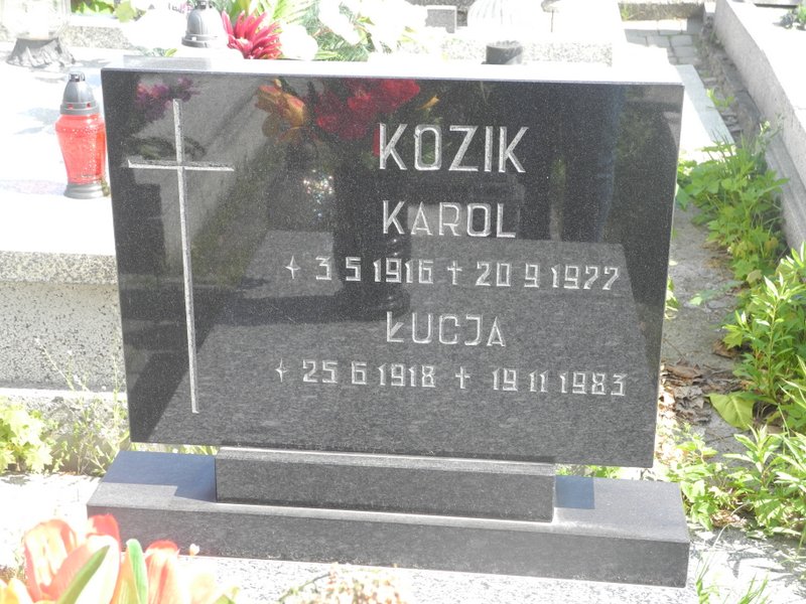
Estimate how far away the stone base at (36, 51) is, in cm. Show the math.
Edges: (6, 59), (74, 59)
Actual size ≈ 17.3 cm
Apparent size = 74 − 6 = 68 px
Focal length ≈ 1420 px
Distance = focal length × actual size / apparent size = 1420 × 17.3 / 68 = 361.3 cm
